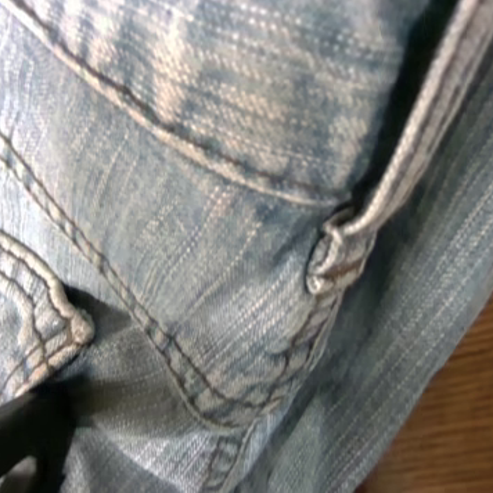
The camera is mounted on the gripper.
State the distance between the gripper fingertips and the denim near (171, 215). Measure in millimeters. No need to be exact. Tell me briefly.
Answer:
I'd put it at 46 millimeters.
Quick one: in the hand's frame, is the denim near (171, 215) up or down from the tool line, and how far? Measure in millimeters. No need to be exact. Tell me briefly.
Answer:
Move 41 millimeters up.
